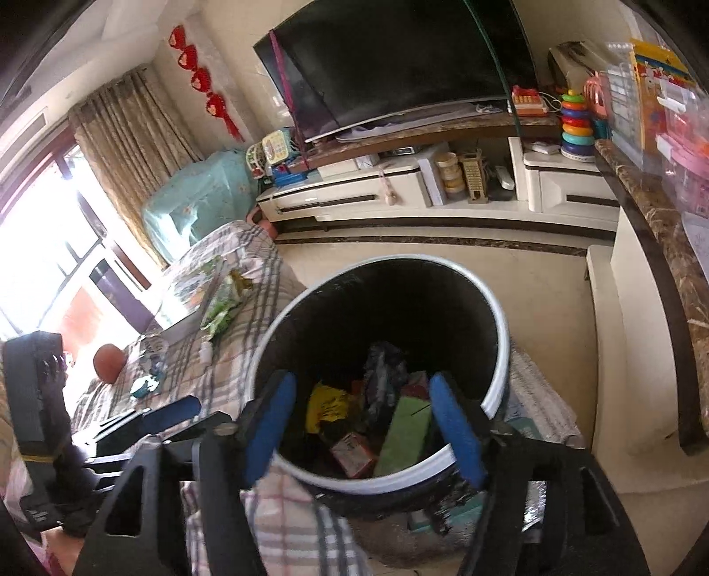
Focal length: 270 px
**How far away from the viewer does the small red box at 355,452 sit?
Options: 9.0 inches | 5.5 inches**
9.0 inches

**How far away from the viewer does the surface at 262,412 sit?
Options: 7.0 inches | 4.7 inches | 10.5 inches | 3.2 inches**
3.2 inches

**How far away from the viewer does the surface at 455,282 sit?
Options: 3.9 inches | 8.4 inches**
8.4 inches

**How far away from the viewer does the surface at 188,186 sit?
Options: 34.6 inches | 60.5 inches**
60.5 inches

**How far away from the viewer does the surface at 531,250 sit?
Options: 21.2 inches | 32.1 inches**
32.1 inches

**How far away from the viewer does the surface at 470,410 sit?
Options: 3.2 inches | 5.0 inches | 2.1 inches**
3.2 inches

